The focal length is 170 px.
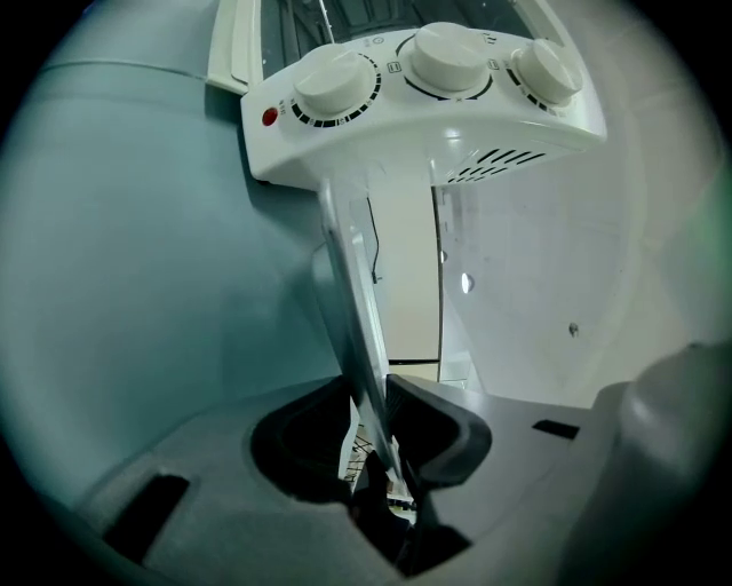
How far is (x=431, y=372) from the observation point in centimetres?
95.4

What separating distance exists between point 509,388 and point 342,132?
373.3 cm

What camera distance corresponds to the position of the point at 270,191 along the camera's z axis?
0.464 feet

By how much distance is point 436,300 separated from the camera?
0.758 meters

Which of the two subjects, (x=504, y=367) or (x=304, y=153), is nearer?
(x=304, y=153)

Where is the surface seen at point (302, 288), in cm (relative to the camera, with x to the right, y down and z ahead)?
(-7.1, -0.2, 19.0)

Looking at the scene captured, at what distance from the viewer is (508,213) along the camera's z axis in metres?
2.893

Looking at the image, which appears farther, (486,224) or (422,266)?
(486,224)

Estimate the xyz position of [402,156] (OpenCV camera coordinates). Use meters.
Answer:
(0.030, -0.109, 0.118)

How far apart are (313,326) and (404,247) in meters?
0.574

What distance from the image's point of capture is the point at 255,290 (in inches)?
4.97

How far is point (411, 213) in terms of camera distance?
0.621 metres

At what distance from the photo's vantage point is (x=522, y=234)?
8.607 feet

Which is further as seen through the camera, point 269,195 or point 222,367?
point 269,195

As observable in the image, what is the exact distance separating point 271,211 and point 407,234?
59.5 centimetres

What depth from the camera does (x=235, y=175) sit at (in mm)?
102

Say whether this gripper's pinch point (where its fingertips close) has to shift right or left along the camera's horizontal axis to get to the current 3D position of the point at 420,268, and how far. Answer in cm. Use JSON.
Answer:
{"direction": "right", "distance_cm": 22.7}

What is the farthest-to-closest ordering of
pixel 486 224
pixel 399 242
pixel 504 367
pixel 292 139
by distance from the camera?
pixel 486 224, pixel 504 367, pixel 399 242, pixel 292 139

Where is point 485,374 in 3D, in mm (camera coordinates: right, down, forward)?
(2311, 1622, 2724)

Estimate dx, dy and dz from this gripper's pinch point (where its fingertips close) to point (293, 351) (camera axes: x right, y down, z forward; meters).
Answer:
(-0.081, 0.009, 0.053)

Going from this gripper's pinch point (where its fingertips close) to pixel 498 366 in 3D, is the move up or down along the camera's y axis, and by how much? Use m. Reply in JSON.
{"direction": "down", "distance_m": 1.415}

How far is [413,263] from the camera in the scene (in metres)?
0.708

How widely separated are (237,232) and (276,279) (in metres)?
0.054

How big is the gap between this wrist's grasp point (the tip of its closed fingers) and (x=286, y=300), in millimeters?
109

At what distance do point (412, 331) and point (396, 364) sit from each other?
0.893ft

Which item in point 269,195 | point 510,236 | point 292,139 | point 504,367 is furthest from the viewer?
point 510,236

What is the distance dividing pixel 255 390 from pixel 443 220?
698.0 cm
